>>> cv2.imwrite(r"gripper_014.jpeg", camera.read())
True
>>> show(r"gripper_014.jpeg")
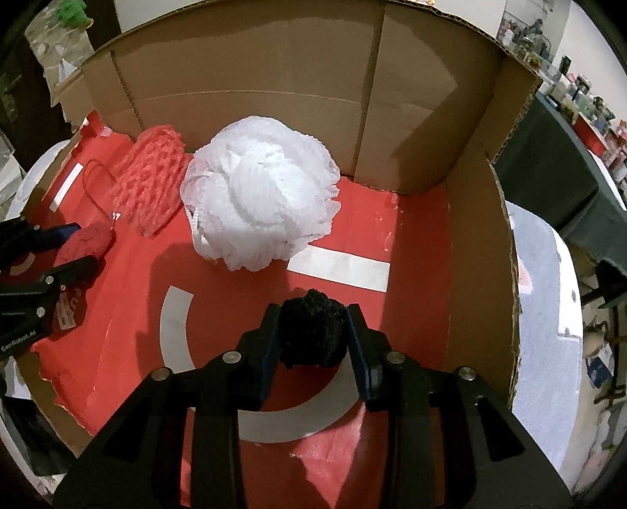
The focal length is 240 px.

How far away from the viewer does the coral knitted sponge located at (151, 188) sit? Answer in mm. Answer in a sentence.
The distance between the camera and the coral knitted sponge located at (151, 188) comes out to 133 mm.
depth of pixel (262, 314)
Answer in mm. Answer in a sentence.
The range from the camera to pixel (262, 314) is 137 mm.
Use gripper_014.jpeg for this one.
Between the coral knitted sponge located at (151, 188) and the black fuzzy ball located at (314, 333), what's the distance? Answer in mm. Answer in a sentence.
From the coral knitted sponge located at (151, 188) to the black fuzzy ball located at (314, 333) it is 137 mm.
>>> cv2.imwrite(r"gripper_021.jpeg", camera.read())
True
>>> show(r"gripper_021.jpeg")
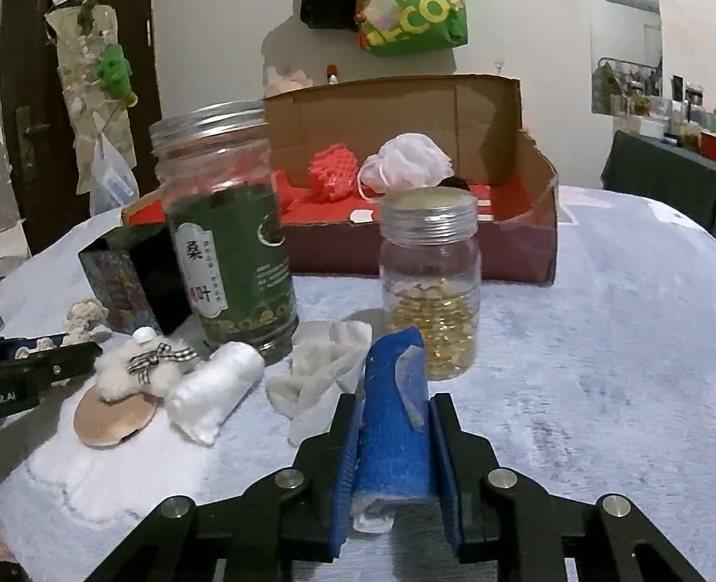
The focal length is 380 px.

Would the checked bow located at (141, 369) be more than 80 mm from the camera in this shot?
Yes
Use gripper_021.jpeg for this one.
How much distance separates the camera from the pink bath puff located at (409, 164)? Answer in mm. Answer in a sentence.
The pink bath puff located at (409, 164) is at a depth of 371 mm.
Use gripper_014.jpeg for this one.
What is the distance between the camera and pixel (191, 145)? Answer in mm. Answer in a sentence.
The estimated depth of pixel (191, 145) from the camera is 188 mm.
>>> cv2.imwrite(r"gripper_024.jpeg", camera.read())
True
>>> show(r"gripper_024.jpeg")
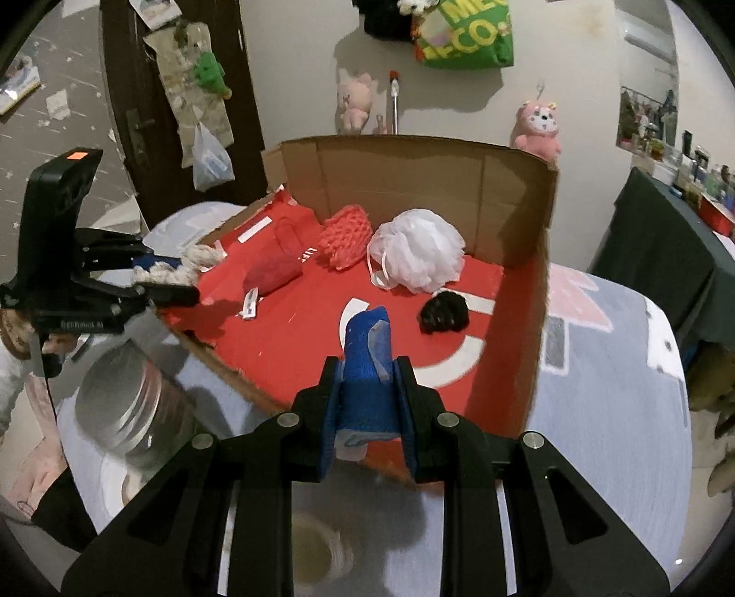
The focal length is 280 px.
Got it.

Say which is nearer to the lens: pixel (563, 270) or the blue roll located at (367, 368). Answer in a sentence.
Of the two, pixel (563, 270) and the blue roll located at (367, 368), the one nearest the camera is the blue roll located at (367, 368).
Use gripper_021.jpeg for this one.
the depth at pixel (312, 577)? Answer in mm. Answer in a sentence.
The estimated depth of pixel (312, 577) from the camera is 90 mm.
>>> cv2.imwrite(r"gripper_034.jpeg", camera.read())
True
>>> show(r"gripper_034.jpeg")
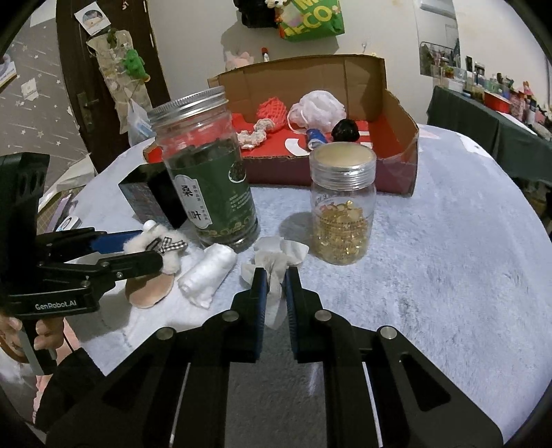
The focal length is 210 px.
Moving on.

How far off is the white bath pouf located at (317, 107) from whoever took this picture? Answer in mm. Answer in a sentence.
Relative to the camera, the white bath pouf located at (317, 107) sits at a depth of 313 mm.
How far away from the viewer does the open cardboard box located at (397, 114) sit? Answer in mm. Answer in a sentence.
Looking through the camera, the open cardboard box located at (397, 114) is about 217 mm away.
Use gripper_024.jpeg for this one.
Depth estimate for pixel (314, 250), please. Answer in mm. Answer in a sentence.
From where the picture was taken, pixel (314, 250) is about 374 mm away.
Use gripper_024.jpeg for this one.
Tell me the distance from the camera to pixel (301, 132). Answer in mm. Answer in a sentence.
The depth of pixel (301, 132) is 1288 mm.
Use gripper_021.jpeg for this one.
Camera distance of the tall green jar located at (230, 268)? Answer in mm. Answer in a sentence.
The z-distance from the camera to the tall green jar located at (230, 268) is 160 mm.
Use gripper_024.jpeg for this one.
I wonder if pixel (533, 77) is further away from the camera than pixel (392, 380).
Yes
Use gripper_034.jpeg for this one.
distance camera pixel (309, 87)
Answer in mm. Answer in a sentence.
Measured from the camera, pixel (309, 87) is 361 mm away.
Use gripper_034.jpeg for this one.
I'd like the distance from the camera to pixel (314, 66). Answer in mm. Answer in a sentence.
The camera sees pixel (314, 66) at a depth of 328 mm.
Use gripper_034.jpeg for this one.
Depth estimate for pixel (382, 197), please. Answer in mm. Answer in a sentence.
Pixel (382, 197) sits 192 mm from the camera.
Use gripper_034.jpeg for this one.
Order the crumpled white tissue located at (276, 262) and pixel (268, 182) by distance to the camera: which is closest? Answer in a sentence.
Out of the crumpled white tissue located at (276, 262) and pixel (268, 182), closest to the camera is the crumpled white tissue located at (276, 262).
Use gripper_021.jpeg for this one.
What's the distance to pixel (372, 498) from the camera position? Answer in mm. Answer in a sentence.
The distance between the lens and pixel (372, 498) is 89 mm.
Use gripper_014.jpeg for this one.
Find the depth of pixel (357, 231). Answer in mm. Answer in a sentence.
The camera sees pixel (357, 231) at a depth of 164 mm.
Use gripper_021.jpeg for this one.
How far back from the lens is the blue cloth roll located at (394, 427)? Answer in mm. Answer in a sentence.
The blue cloth roll located at (394, 427) is at a depth of 104 mm.
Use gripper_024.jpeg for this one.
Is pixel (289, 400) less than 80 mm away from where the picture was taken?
No
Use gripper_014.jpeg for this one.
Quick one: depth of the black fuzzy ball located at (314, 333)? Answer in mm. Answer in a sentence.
The black fuzzy ball located at (314, 333) has a depth from the camera of 102 mm.
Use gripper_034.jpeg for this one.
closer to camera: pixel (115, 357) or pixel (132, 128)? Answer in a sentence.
The nearer to the camera, of pixel (115, 357) and pixel (132, 128), is pixel (115, 357).
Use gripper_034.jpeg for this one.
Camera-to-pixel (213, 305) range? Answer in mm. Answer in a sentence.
Along the camera's viewing axis, pixel (213, 305) is 140 mm out.
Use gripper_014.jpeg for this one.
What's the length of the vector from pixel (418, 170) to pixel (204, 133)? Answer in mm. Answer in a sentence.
A string stretched from pixel (418, 170) to pixel (204, 133) would measure 173 mm.
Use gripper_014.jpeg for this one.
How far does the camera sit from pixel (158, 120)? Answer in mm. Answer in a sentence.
The image puts pixel (158, 120) at a depth of 164 mm.
